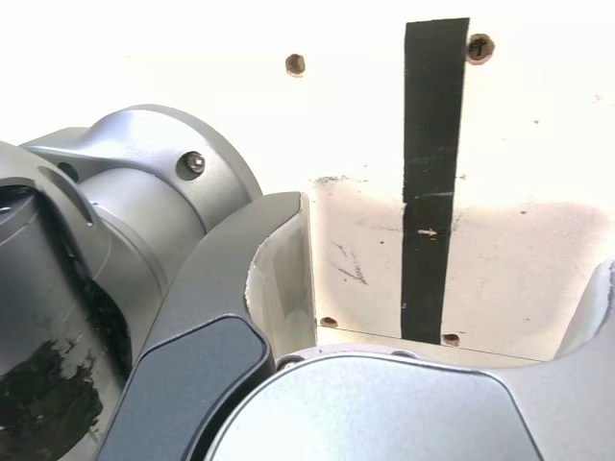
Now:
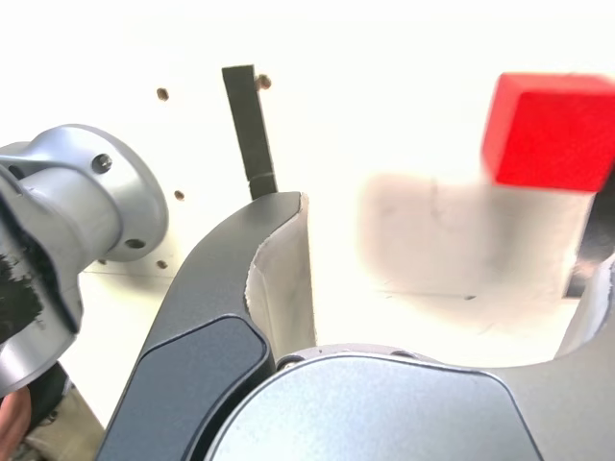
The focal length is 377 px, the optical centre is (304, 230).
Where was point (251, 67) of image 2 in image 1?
[463, 22]
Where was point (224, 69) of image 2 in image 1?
[410, 25]
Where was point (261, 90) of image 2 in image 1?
[470, 63]
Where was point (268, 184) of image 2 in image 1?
[438, 210]
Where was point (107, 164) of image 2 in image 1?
[197, 167]
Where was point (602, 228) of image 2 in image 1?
out of view
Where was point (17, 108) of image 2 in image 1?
[74, 81]
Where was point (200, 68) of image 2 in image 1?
[369, 23]
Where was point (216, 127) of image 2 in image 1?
[374, 119]
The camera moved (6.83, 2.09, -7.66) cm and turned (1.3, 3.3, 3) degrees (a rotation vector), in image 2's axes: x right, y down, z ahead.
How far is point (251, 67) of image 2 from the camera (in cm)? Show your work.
Same point in image 1: (463, 22)
Lens distortion: small
Without the rotation = (463, 22) rotated by (-1.3, -3.3, -3) degrees = (426, 30)
Disparity in x = 426 - 251 = 175 px
Pixels from centre = 426 - 304 = 122 px
Depth = (focal length · move right - pixels from centre · move ahead) / disparity = (377 · 6.83 - 122 · (-7.66)) / 175 = (2574.91 - (-934.52)) / 175 = 3509.43 / 175 = 20.1 cm
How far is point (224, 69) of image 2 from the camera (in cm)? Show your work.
Same point in image 1: (410, 25)
Lens distortion: small
Without the rotation = (410, 25) rotated by (-1.3, -3.3, -3) degrees = (376, 34)
Disparity in x = 376 - 224 = 152 px
Pixels from centre = 376 - 304 = 72 px
Depth = (focal length · move right - pixels from centre · move ahead) / disparity = (377 · 6.83 - 72 · (-7.66)) / 152 = (2574.91 - (-551.52)) / 152 = 3126.43 / 152 = 20.6 cm
